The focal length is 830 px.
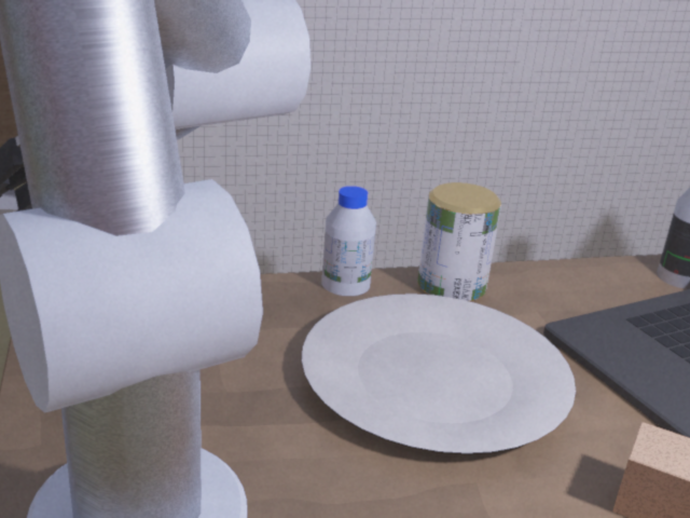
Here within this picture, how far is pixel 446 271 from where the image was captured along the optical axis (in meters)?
0.861

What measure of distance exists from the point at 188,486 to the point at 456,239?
1.395 feet

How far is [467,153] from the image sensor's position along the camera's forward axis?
4.286 ft

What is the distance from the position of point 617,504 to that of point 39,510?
0.409 metres

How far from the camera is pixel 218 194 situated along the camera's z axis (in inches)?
18.20

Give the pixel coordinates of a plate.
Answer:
(438, 372)

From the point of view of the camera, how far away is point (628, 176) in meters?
1.397

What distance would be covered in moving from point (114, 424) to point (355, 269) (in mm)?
436

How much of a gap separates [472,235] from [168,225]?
0.461m

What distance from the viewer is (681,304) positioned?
0.889m

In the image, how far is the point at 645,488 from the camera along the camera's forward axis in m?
0.604

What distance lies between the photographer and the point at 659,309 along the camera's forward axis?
878 millimetres

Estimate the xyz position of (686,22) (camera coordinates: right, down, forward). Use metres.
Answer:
(0.517, -0.360, 1.289)

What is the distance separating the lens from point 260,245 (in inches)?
51.03

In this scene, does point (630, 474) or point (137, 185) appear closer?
point (137, 185)

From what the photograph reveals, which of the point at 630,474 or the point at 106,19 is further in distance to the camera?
the point at 630,474

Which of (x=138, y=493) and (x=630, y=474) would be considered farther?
(x=630, y=474)

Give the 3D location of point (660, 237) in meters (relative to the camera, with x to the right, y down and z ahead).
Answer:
(0.547, -0.037, 1.473)

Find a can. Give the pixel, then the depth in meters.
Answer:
[458, 241], 0.843 meters
